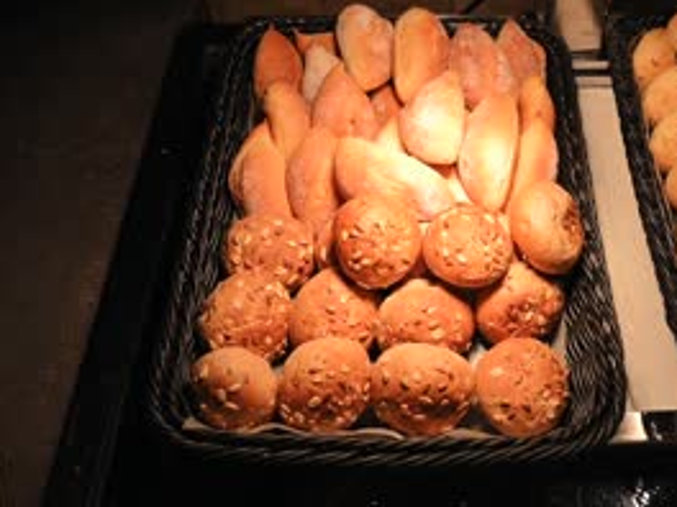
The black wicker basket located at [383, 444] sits 72.1 cm from the camera.
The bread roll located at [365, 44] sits 91.6 cm from the camera.
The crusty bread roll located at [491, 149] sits 83.9 cm from the camera.
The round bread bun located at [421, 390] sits 73.6 cm from the camera.
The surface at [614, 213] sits 90.9 cm from the camera.
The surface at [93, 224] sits 88.3 cm from the camera.
